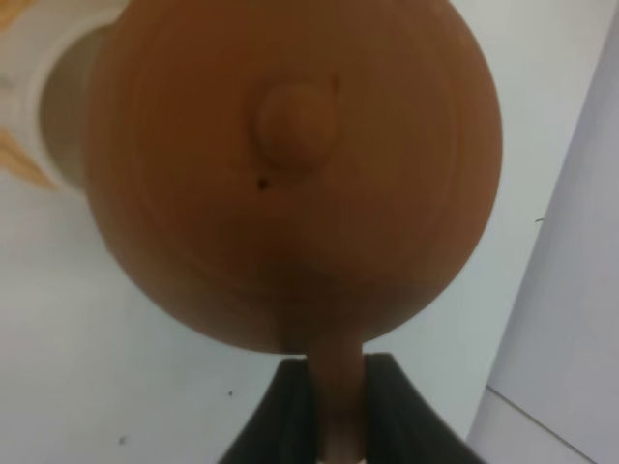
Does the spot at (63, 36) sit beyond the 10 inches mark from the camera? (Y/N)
N
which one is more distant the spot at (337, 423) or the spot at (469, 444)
the spot at (469, 444)
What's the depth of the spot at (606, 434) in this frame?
18.8 inches
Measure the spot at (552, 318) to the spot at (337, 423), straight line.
17.5 inches
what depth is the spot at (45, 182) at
7.4 inches
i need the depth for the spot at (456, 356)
18.4 inches
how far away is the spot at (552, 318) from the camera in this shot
19.6 inches
